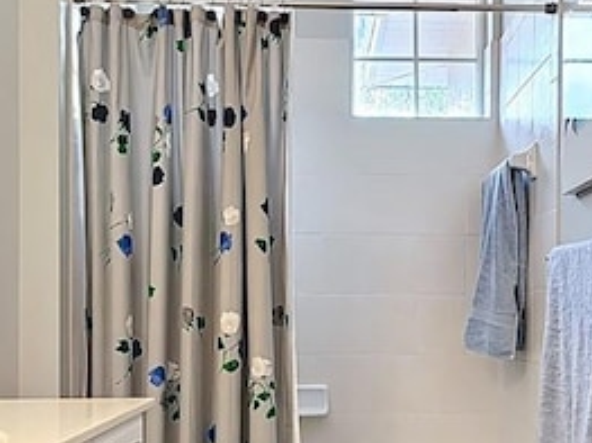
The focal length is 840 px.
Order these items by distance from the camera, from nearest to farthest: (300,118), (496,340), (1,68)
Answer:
(1,68) < (496,340) < (300,118)

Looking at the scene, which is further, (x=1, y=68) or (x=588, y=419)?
(x=1, y=68)

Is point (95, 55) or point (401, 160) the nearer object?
point (95, 55)

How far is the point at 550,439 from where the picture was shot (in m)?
2.05

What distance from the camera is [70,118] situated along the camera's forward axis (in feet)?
7.70

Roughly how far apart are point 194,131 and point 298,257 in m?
1.00

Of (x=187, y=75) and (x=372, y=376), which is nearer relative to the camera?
(x=187, y=75)

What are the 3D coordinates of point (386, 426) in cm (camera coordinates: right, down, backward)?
(35, 80, -321)

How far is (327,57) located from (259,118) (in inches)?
41.1

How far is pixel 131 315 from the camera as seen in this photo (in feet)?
7.65

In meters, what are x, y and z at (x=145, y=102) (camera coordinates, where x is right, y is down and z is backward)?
(-0.41, -0.32, -2.43)

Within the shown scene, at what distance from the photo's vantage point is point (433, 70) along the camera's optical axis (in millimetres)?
3440

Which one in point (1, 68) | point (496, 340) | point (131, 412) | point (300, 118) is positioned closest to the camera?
point (131, 412)

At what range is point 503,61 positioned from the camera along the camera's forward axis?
10.6 feet

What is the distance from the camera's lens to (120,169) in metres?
2.37

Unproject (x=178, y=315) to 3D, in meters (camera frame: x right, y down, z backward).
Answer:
(-0.32, 0.27, -2.35)

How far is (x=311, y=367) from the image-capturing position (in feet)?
10.7

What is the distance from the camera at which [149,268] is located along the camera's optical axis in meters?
2.34

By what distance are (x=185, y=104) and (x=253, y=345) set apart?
0.69 metres

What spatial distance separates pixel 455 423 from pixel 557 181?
1.18 metres

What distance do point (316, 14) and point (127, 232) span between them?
142 cm

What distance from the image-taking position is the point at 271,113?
243 centimetres

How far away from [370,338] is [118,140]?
4.39 feet
